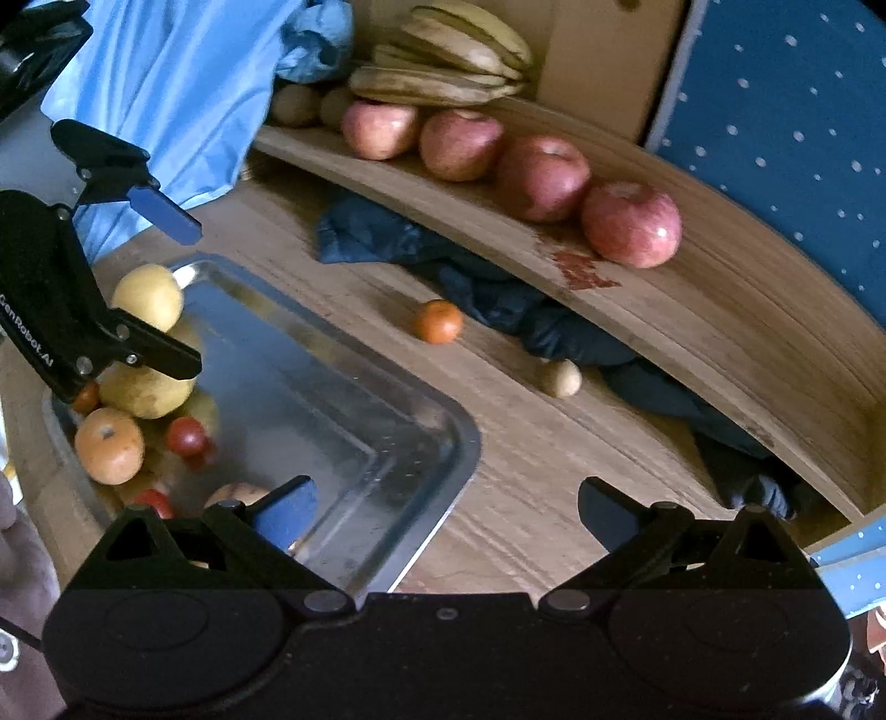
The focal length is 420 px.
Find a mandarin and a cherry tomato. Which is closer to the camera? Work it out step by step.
Mandarin: pixel (439, 322), depth ≈ 27.2 cm
Cherry tomato: pixel (187, 436), depth ≈ 20.6 cm
Depths: 20.6 < 27.2
Closer to the camera: cherry tomato
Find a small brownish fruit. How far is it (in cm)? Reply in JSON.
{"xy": [561, 378], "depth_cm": 25.7}
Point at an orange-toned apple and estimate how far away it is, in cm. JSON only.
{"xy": [109, 446], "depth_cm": 17.5}
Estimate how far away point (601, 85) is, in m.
0.233
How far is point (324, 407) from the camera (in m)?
0.249
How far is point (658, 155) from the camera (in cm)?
24.3
